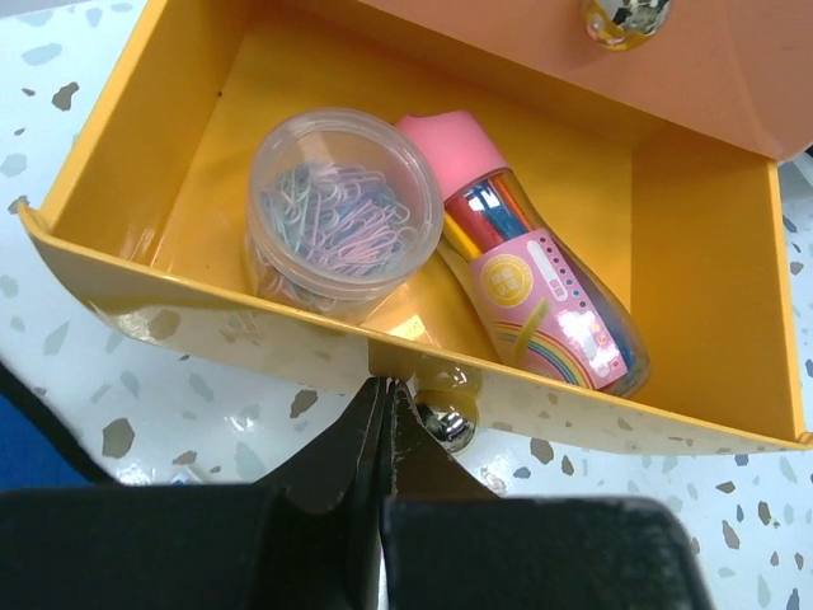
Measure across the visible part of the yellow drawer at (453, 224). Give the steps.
Real size ~ 21.8 cm
Endpoints: (84, 128), (787, 311)
Apparent size = sqrt((787 - 84)**2 + (311 - 128)**2) = 726 px
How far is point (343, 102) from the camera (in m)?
0.214
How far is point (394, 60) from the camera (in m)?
0.228
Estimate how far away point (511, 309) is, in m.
0.176
